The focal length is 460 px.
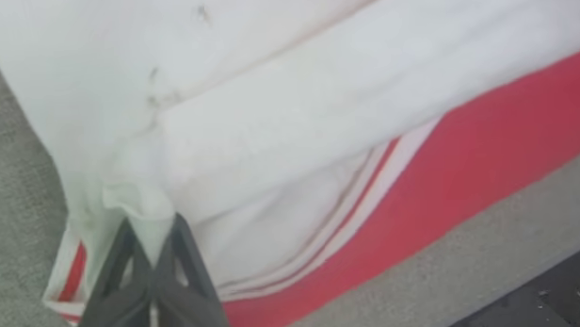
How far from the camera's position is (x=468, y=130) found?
169 millimetres

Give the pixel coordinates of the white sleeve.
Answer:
(287, 86)

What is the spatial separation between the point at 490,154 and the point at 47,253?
147mm

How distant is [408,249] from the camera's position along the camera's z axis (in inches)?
6.67

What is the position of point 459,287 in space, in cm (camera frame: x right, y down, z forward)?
(5.9, 4.5, 17.9)

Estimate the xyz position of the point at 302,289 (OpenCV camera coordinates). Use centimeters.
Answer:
(0.4, 4.1, 15.3)

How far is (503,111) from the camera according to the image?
0.571 feet

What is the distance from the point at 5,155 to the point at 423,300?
145 mm

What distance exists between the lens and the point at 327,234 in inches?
5.93

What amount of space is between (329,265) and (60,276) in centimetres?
8.5

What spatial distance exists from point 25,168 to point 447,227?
0.456 feet

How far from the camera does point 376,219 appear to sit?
15.9cm

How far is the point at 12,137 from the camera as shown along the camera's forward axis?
10.5 centimetres

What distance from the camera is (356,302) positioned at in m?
0.16

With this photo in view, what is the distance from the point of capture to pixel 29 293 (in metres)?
0.11
